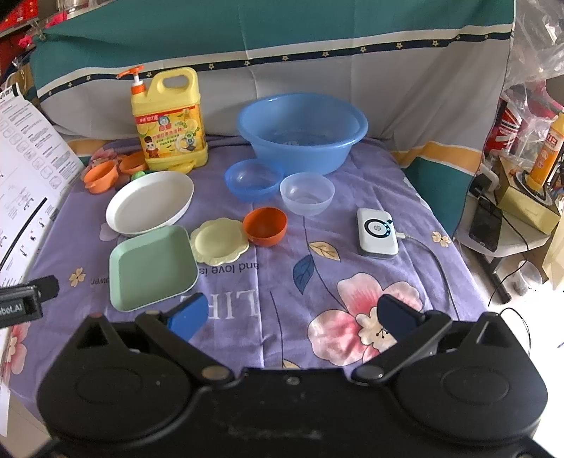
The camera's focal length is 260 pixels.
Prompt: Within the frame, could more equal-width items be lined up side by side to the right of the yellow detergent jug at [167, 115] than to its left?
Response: yes

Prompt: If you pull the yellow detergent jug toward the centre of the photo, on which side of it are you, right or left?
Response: right

